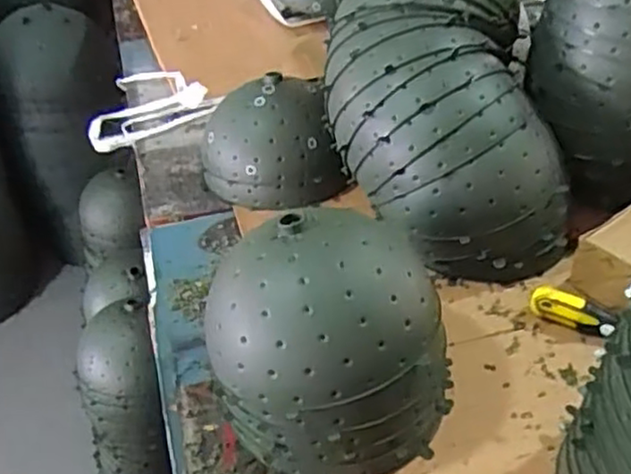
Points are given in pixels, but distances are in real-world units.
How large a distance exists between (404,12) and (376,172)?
177 mm

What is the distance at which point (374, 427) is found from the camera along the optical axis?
564mm

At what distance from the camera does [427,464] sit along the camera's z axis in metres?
0.61

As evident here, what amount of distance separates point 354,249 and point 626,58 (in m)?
0.38

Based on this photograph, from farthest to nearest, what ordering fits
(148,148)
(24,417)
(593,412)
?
1. (24,417)
2. (148,148)
3. (593,412)

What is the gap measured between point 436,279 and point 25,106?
1382mm

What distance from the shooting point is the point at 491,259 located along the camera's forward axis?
2.483 ft

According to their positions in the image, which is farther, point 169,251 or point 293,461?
point 169,251

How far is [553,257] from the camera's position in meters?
0.79

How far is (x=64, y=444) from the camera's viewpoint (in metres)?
1.79

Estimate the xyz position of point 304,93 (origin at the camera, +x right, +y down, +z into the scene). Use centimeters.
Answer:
(-1.5, -19.0, 91.7)

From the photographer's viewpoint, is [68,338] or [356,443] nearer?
[356,443]

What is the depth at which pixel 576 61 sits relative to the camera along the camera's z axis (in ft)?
2.50

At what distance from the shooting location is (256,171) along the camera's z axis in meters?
0.89

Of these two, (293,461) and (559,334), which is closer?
(293,461)

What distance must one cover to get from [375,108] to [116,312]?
0.65m

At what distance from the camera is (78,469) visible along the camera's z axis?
1.78 meters

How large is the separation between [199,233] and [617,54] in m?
0.51

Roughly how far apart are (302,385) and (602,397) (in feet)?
0.71

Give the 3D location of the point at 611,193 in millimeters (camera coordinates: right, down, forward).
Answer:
(341, -50, 826)

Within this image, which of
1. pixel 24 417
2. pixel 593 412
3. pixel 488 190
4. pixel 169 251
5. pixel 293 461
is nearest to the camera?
pixel 593 412

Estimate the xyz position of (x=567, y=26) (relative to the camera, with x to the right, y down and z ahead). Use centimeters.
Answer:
(27.0, -22.6, 75.9)

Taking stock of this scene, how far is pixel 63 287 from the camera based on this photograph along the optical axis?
75.93 inches
